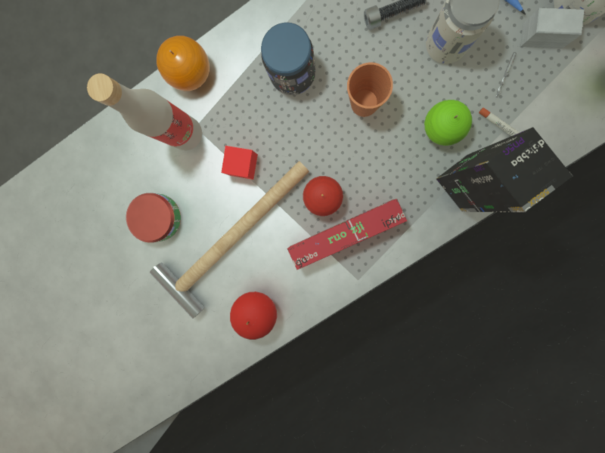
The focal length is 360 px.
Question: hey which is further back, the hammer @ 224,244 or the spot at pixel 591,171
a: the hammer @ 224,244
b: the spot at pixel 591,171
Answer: b

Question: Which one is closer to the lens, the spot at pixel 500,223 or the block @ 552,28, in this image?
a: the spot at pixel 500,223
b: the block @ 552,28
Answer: b

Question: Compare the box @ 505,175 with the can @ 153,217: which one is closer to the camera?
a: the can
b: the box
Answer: b

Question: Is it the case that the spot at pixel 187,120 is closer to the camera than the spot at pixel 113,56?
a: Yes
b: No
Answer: a

